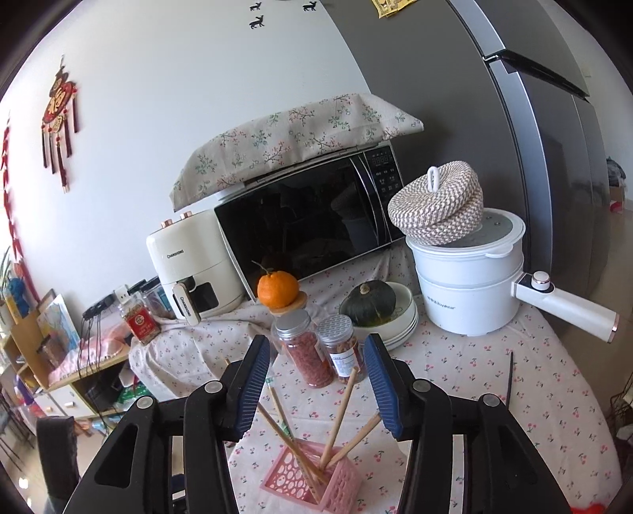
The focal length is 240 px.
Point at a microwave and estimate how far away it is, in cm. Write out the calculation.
Location: (304, 218)
Endpoints: (296, 165), (337, 265)
Size in the image = √((337 − 296)² + (265 − 165)²) = 108 px
Actual size ≈ 25.7 cm
Distance = focal length × actual size ÷ size in the image = 240 × 25.7 ÷ 108 = 57.1 cm
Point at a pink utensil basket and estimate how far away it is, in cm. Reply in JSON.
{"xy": [284, 480], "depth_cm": 20.5}
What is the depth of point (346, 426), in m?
0.326
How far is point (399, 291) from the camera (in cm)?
48.2
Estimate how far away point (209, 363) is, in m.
0.600
